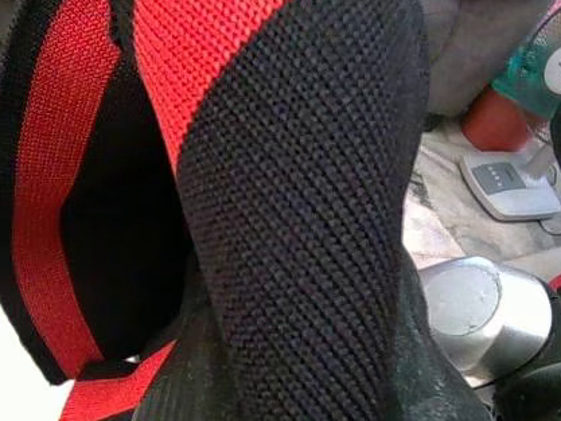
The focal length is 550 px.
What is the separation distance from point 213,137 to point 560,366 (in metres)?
0.285

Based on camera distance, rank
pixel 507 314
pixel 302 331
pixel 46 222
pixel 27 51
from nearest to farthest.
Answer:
pixel 302 331 → pixel 27 51 → pixel 46 222 → pixel 507 314

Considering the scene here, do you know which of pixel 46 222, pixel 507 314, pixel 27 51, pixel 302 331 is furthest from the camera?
pixel 507 314

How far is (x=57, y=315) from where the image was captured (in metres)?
0.121

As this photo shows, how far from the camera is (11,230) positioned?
106 millimetres

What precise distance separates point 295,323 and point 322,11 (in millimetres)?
33

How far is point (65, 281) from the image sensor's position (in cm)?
11.7

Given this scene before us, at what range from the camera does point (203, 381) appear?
0.061 meters

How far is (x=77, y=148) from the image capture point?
9.8cm

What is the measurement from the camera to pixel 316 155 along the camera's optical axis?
5.7 centimetres

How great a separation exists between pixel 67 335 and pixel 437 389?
9.3 centimetres

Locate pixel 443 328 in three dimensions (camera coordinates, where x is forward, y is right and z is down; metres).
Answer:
(0.356, 0.106, 0.078)

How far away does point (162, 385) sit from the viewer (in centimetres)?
6.4

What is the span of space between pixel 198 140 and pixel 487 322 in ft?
1.061

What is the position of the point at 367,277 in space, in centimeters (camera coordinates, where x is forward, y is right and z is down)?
(5.7, 0.9, 0.7)

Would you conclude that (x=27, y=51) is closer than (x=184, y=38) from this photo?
No

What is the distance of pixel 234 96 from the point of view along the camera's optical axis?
5.9 cm

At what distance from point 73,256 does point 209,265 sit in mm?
66

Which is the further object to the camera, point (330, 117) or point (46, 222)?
point (46, 222)

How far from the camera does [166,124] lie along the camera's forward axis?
0.211 feet

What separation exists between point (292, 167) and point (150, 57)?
2.3cm

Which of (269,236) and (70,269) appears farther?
(70,269)

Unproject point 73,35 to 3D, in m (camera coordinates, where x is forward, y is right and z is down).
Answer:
(0.082, -0.031, -0.026)
